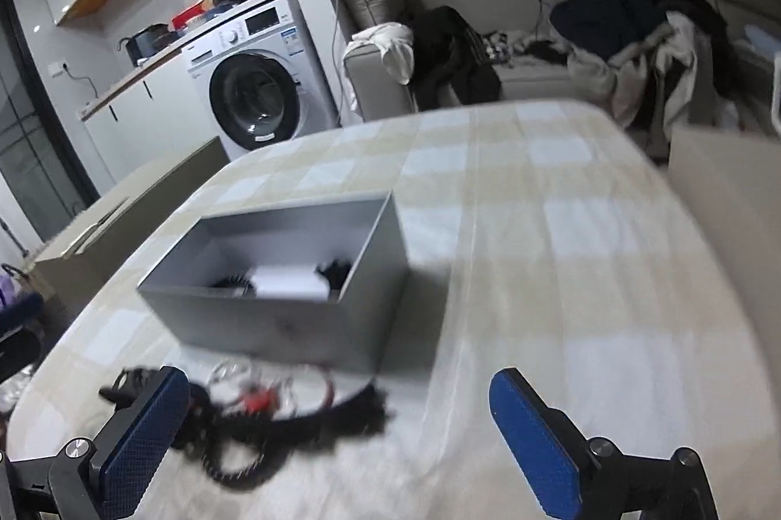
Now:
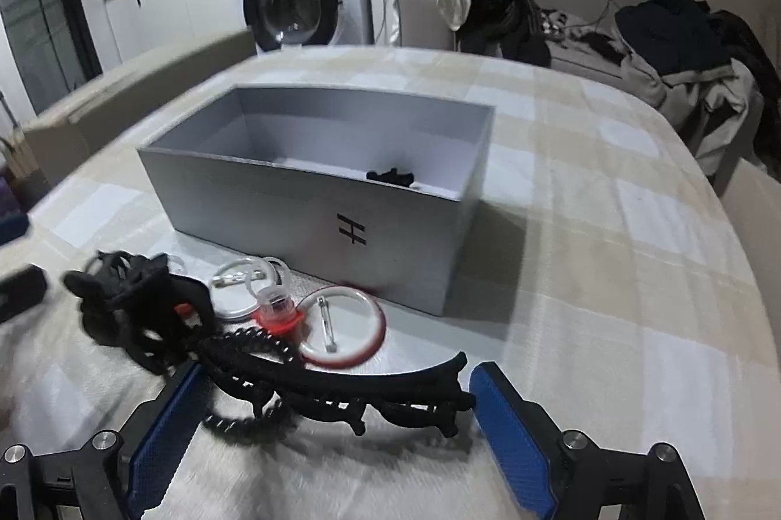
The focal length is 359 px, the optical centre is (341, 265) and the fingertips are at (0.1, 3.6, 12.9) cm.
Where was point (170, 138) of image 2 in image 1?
[158, 273]
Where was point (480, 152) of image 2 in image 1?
[368, 245]
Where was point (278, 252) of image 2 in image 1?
[253, 349]
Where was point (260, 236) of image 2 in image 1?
[237, 340]
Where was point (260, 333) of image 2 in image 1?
[244, 413]
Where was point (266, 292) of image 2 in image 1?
[245, 383]
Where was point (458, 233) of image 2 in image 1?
[360, 318]
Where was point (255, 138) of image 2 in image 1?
[228, 255]
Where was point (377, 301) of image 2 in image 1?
[328, 372]
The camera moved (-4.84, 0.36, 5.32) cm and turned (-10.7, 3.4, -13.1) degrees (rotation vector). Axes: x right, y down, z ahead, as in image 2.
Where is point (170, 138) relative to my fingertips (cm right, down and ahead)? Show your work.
Same point in image 1: (158, 273)
Lens distortion: large, but it mostly cancels out here
Without the rotation = (158, 273) rotated by (10.7, -3.4, 13.1) degrees = (136, 158)
Parallax in x = 136 - 170 = -34 px
Pixels from centre = 136 - 341 = -205 px
Depth = (focal length × move right - pixels from centre × move ahead) / parallax = (359 × (-4.84) - (-205) × 5.32) / (-34) = (-1737.56 - (-1090.6)) / (-34) = -646.96 / (-34) = 19.0 cm
Right of the camera ≈ -10.3 cm
Down from the camera ≈ -7.8 cm
From the fingertips = (right, down, depth) - fingertips = (-10.3, -7.8, 19.0) - (0.1, 3.6, 12.9) = (-10.4, -11.4, 6.1) cm
If I closed now, would that point be between the fingertips? no
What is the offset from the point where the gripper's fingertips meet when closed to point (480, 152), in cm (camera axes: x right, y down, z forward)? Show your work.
Same point in image 1: (368, 245)
Lens distortion: too large to triangulate
Depth by eye ≈ 14.6 cm
Right of the camera ≈ 6.2 cm
Down from the camera ≈ -5.0 cm
From the fingertips = (right, down, depth) - fingertips = (6.2, -5.0, 14.6) - (0.1, 3.6, 12.9) = (6.1, -8.6, 1.7) cm
If I closed now, would that point be between the fingertips? no
